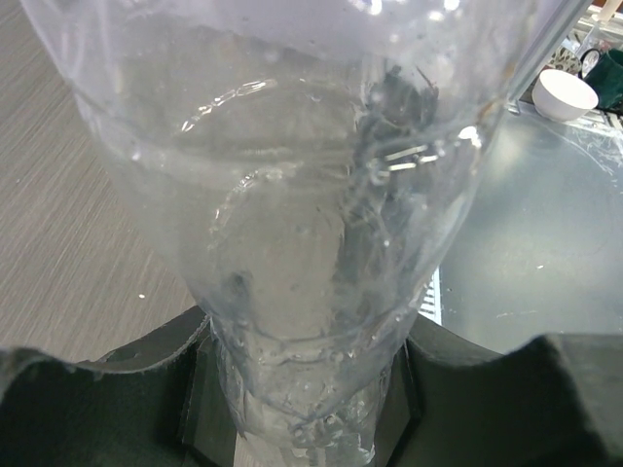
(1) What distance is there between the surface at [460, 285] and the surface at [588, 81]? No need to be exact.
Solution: ~0.64 m
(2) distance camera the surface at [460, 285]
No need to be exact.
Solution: ~0.46 m
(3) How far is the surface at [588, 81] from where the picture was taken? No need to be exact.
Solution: ~0.79 m
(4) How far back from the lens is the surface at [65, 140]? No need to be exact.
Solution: ~0.47 m
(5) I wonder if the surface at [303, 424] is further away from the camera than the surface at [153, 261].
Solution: nope
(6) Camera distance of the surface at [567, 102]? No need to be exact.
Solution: ~0.68 m
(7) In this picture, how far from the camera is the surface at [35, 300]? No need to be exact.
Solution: ~0.36 m
